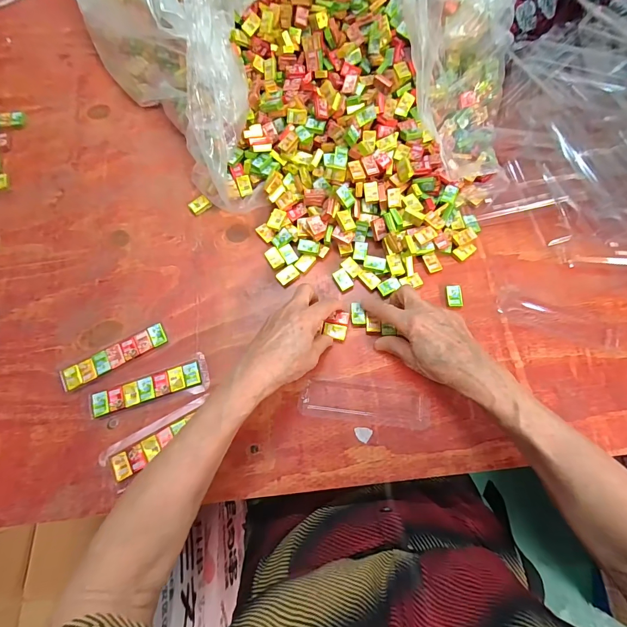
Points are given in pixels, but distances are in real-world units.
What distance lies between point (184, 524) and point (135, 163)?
0.469 m

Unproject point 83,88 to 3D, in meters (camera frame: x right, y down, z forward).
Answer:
(-0.360, -0.350, 0.549)

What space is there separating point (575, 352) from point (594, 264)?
0.117 meters

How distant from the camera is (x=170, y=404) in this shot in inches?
15.34

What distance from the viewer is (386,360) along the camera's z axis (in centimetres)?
39.9

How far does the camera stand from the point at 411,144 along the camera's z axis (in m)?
0.457

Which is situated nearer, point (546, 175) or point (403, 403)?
point (403, 403)

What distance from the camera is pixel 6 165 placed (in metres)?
0.504

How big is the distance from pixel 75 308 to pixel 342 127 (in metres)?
0.403

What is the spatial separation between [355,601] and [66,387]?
0.357 metres

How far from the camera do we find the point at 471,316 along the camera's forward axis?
412 mm

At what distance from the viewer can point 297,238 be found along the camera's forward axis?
44.2 centimetres

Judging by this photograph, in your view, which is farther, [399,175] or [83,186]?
[83,186]

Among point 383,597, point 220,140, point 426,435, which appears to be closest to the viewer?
point 383,597

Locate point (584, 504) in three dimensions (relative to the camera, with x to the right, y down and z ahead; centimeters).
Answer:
(21.6, 15.2, 28.0)

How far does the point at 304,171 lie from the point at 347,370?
0.848ft

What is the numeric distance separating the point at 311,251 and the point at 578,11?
0.492 m

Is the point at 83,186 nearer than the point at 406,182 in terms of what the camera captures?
No

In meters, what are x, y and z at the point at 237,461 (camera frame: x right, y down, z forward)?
(-0.080, 0.156, 0.369)

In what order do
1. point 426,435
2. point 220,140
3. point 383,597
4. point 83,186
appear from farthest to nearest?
point 83,186, point 220,140, point 426,435, point 383,597

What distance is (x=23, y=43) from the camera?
58.1 cm

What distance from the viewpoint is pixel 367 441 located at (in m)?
0.374

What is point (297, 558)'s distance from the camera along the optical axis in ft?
1.186
